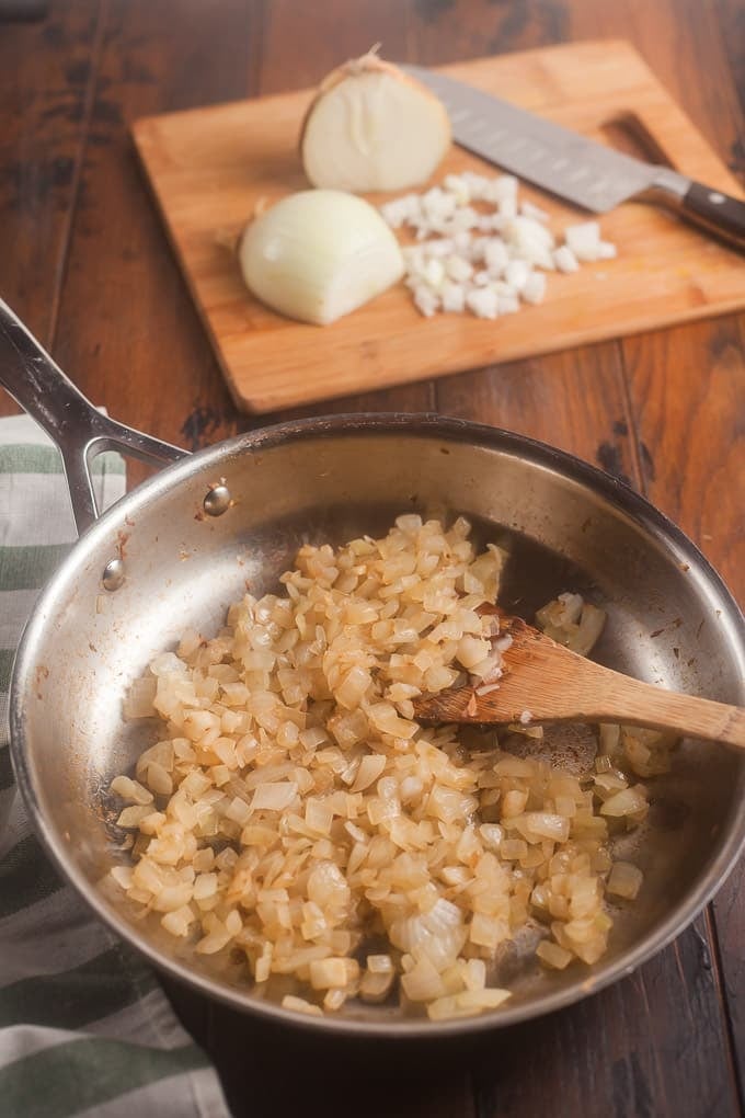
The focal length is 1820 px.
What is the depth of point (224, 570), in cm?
82.2
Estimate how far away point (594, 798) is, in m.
0.74
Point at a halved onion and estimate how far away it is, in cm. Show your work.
Location: (374, 128)
Edges: (300, 136), (449, 121)
Apparent span = sqrt((449 - 300)**2 + (136 - 121)**2) = 150 px
Real span ~ 8.0 cm
Distance = focal length * real span / apparent span = 1820 * 8.0 / 150 = 97.1 cm
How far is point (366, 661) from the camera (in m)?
0.76
